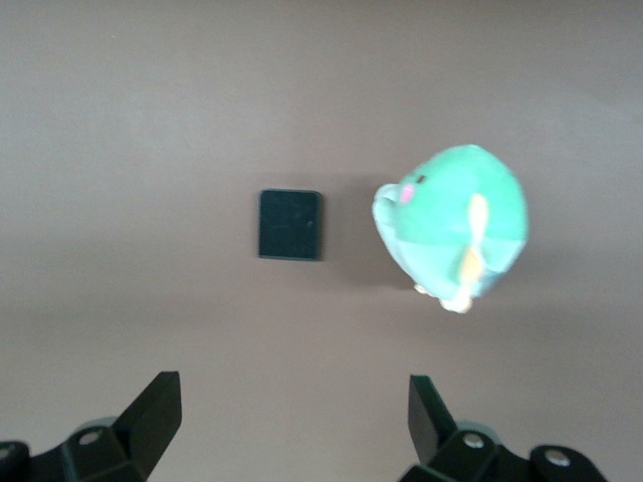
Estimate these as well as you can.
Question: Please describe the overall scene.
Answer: A turquoise plush toy and a dark, flat rectangular object with rounded corners rest on a plain greyish surface. The two black fingers of a gripper extend into view from the bottom corners of the image.

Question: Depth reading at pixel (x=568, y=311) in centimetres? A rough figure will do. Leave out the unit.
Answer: 47

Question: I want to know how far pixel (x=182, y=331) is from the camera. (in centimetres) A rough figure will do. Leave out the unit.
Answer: 51

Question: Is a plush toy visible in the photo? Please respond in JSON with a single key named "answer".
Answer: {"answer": "yes"}

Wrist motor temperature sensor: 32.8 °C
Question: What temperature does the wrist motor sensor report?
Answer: The wrist motor temperature sensor reports 32.8 °C.

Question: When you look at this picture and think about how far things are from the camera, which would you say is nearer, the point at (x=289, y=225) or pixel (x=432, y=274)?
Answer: pixel (x=432, y=274)

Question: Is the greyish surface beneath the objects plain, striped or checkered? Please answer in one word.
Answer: Plain

